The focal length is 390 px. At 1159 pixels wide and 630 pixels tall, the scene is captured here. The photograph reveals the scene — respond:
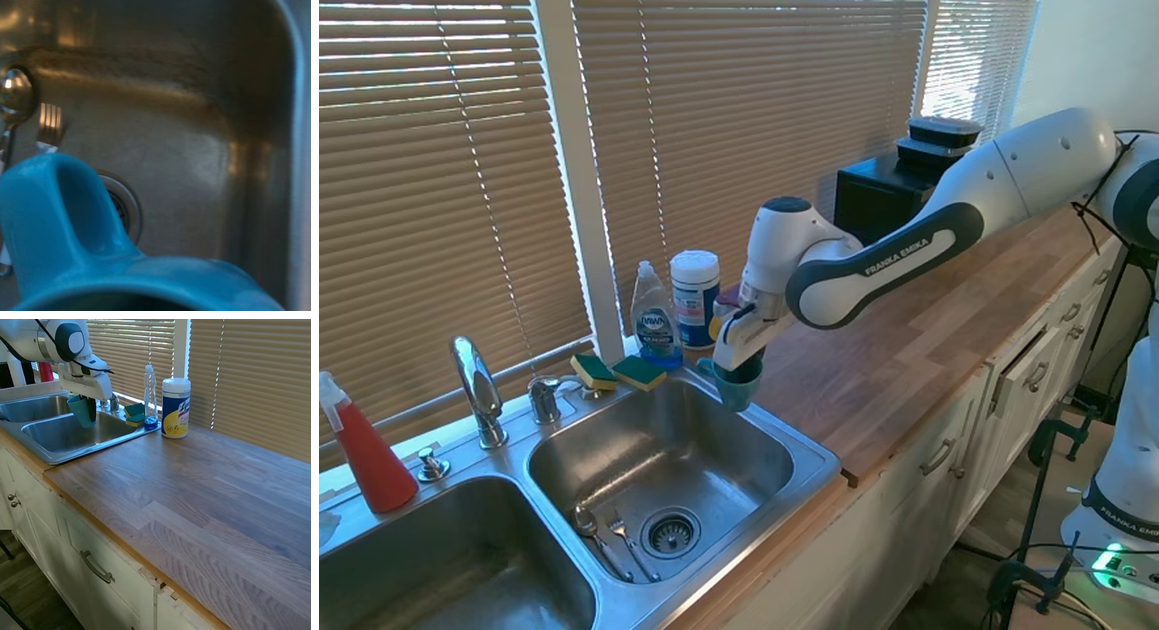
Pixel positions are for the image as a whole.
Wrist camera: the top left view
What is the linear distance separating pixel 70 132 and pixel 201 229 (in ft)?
0.573

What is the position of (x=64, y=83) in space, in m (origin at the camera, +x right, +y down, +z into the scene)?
(-0.100, -0.079, 0.439)

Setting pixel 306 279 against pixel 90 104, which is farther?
pixel 90 104

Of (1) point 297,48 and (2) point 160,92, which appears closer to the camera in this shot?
(1) point 297,48

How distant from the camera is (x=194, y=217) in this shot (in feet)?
1.281

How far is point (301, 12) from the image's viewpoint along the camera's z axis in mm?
278

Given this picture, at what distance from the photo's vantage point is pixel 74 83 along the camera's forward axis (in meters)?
0.438

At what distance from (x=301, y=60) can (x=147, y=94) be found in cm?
19.0

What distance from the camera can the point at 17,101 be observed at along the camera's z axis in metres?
0.435

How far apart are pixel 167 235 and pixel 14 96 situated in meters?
0.223

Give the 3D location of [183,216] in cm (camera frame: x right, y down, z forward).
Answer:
(2.9, 6.2, 39.2)

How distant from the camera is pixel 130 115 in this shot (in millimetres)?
424

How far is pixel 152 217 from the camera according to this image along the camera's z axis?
396 millimetres

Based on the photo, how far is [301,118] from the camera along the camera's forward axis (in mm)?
261

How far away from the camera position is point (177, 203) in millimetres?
396

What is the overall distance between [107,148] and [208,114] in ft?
0.371

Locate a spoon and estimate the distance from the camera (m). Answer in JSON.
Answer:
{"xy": [15, 96], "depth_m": 0.434}
